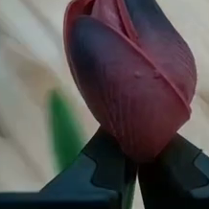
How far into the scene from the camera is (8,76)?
389 mm

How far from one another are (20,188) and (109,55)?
320 millimetres

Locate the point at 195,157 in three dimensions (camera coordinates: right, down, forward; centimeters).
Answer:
(2.1, 1.2, 7.3)

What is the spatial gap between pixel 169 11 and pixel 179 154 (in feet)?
0.898

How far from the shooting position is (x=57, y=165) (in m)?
0.353

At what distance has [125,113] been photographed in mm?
81

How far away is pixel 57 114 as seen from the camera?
0.358 meters

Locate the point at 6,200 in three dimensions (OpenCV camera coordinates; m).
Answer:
(-0.011, 0.010, 0.035)

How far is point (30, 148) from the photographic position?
14.47 inches

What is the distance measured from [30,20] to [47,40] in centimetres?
3.8

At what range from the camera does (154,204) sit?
8.4cm

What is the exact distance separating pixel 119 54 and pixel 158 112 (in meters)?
0.018

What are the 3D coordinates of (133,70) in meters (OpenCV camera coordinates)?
(0.008, -0.009, 0.081)

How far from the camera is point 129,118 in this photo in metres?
0.081

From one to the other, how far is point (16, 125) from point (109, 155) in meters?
0.323

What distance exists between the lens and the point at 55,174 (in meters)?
0.352

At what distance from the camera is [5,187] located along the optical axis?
1.230ft
